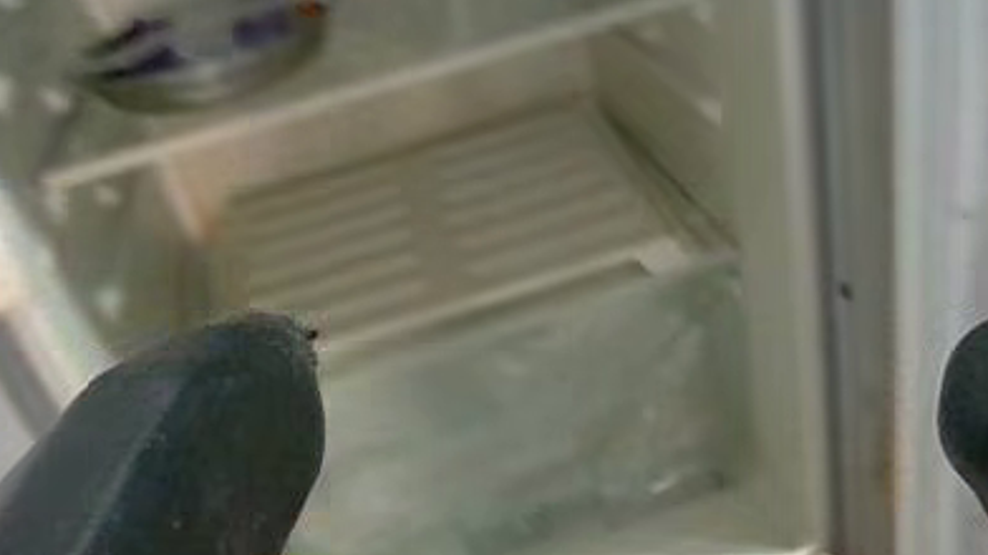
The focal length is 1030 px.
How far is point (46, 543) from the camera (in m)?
0.061
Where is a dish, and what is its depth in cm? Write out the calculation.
Location: (207, 41)
Edges: (89, 95), (330, 4)
Apparent size = sqrt((330 - 89)**2 + (95 - 4)**2) = 258 px
True size ~ 13.0 cm
Depth = focal length * true size / apparent size = 1030 * 13.0 / 258 = 51.9 cm
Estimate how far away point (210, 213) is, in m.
0.742
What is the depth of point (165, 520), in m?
0.067
